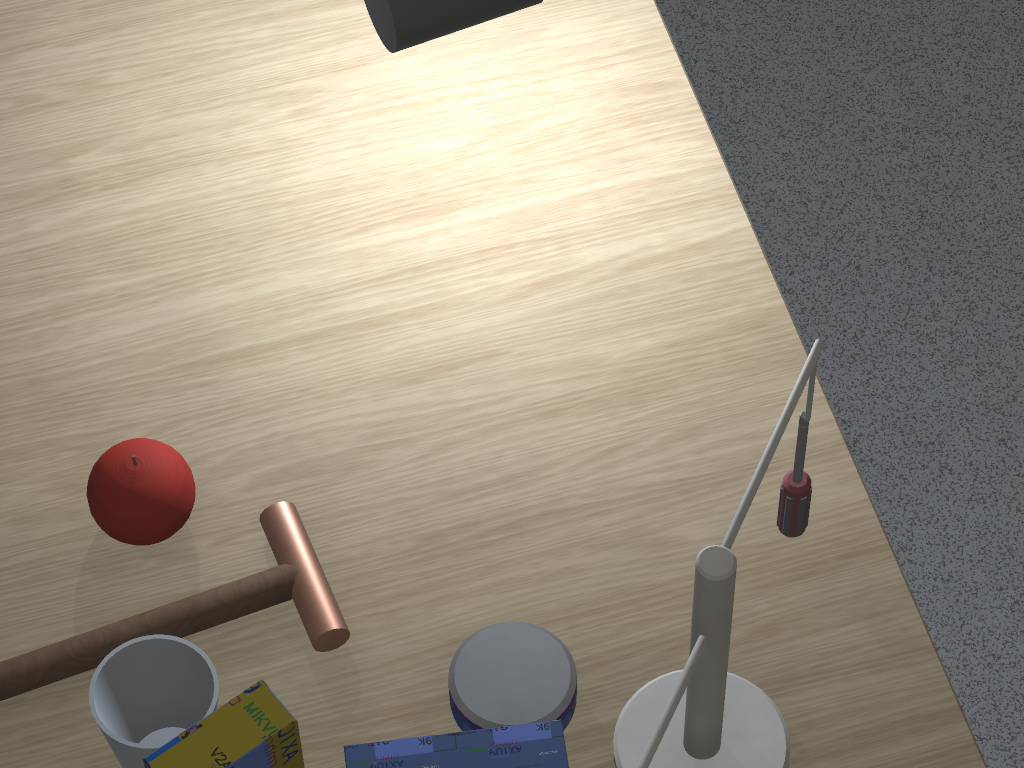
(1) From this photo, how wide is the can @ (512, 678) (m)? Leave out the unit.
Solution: 0.08
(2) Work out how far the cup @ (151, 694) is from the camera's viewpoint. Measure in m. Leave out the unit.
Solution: 1.91
